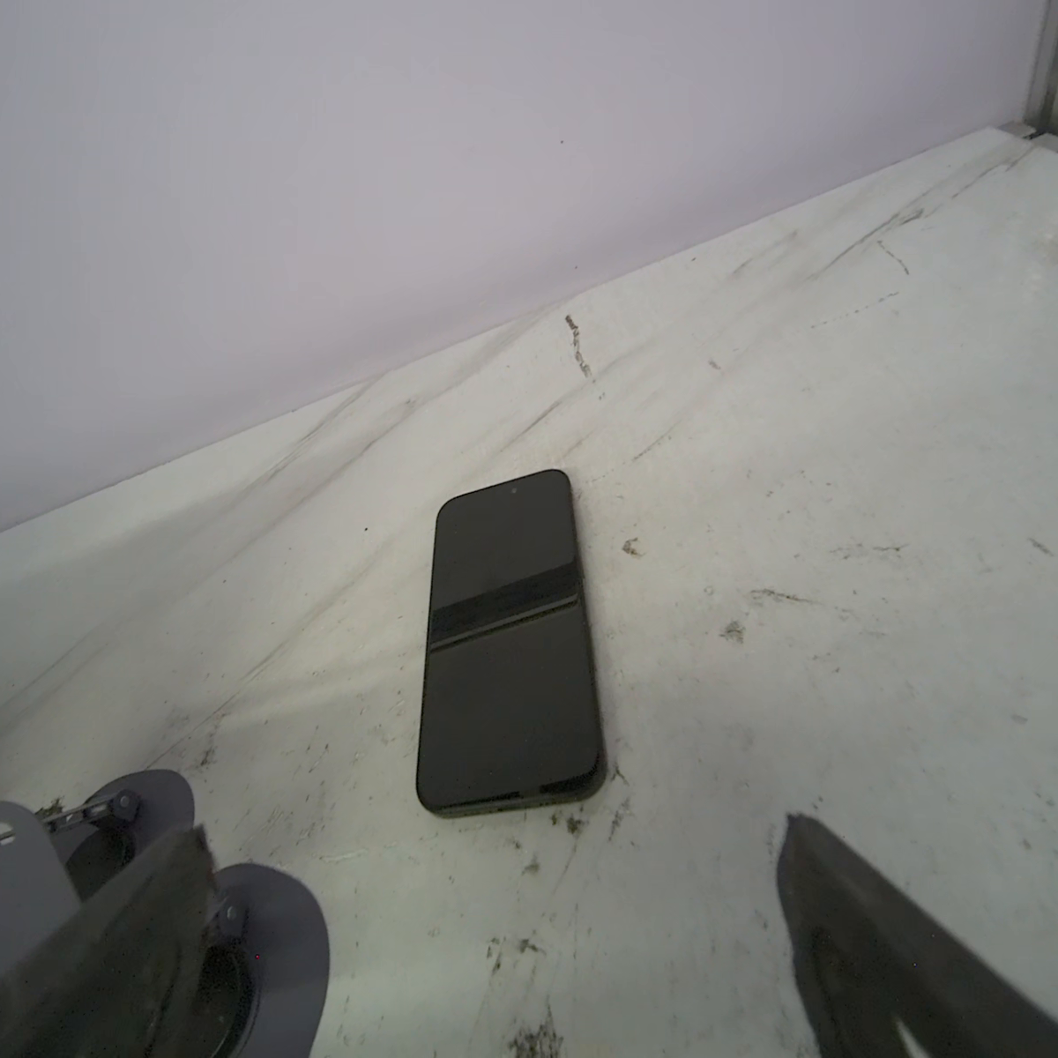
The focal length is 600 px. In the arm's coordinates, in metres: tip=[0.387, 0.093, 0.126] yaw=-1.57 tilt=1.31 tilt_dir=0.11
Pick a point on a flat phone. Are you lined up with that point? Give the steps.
Flat phone: pixel (510, 642)
Spot straight below the gripper: (635, 995)
Error right in the picture ≈ -0.028 m
Error up in the picture ≈ 0.110 m
Picture right, in the arm's axes = (cos(yaw), sin(yaw)) = (cos(-1.57), sin(-1.57)) = (0.001, -1.000)
Picture up, in the arm's axes = (-sin(yaw), cos(yaw)) = (1.000, 0.001)
Move = error right × picture right + error up × picture up = -0.028 × (0.001, -1.000) + 0.110 × (1.000, 0.001) = (0.110, 0.028) m
Goal = tip + move = (0.387, 0.093) + (0.110, 0.028) = (0.497, 0.121) m
Distance to move = √(0.110² + 0.028²) = 0.114 m
Lined up (within 0.02 m)? 0.114 ≥ 0.02, so no
